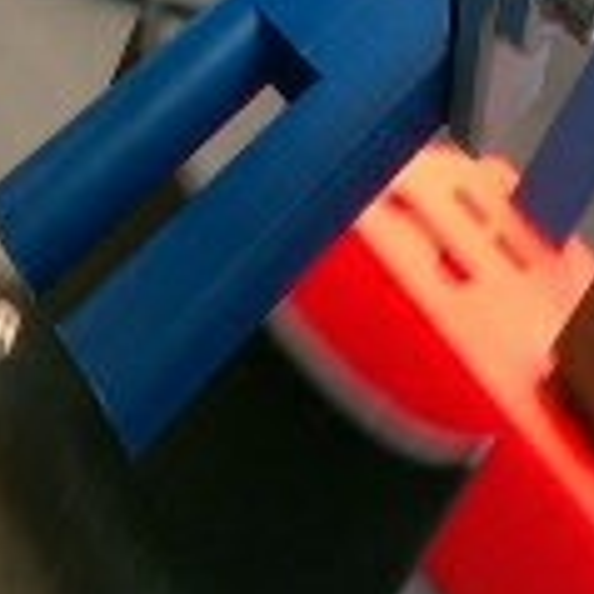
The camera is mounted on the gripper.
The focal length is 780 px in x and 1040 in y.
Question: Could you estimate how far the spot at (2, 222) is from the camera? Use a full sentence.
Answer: The z-distance from the camera to the spot at (2, 222) is 12.2 cm.

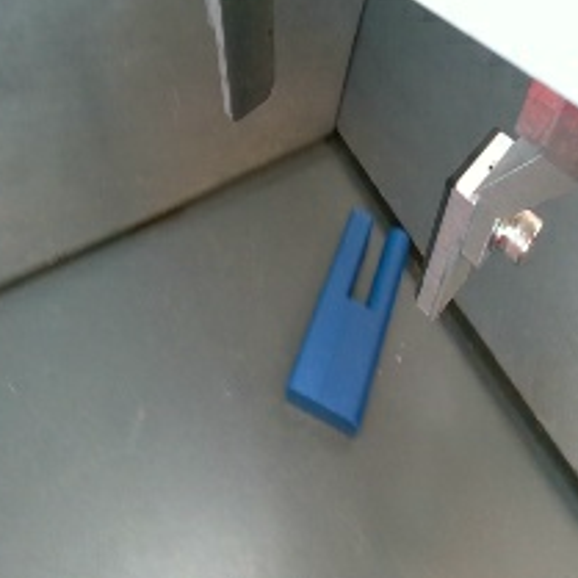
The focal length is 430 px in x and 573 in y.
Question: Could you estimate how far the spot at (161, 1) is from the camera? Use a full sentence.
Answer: The z-distance from the camera to the spot at (161, 1) is 25.5 cm.

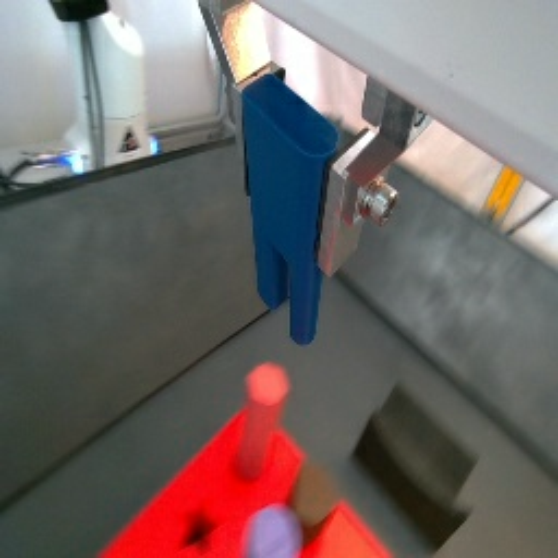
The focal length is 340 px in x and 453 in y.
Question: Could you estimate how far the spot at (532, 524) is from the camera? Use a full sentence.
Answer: The z-distance from the camera to the spot at (532, 524) is 43.5 cm.

